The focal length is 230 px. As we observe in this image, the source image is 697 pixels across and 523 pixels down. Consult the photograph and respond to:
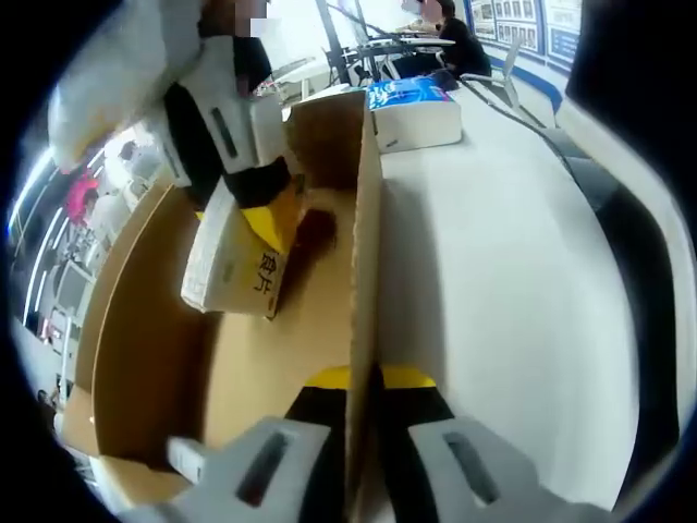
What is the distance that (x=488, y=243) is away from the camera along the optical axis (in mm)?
152

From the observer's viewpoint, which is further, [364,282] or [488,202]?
[488,202]

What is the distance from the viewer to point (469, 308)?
13.2 cm

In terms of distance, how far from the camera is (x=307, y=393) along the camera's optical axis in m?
0.079

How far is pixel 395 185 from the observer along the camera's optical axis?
20.6 cm

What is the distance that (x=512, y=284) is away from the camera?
13.2 centimetres

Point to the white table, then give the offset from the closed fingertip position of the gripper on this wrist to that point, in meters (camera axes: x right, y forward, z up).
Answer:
[501, 282], offset (0.095, 0.011, 0.039)

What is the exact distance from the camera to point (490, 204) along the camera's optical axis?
0.560ft

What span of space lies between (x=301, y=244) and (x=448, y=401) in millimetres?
159

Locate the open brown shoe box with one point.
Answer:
(364, 251)

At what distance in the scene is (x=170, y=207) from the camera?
0.133 m

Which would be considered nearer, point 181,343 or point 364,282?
point 364,282

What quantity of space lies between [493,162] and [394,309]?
0.188 metres

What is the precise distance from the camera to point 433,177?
0.663 ft

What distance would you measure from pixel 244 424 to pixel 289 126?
240 mm

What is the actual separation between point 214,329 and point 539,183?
337mm

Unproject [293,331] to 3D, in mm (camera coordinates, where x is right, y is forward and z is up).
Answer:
(-49, 150, -46)

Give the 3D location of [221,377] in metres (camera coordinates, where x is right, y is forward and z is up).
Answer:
(-0.113, 0.140, -0.088)
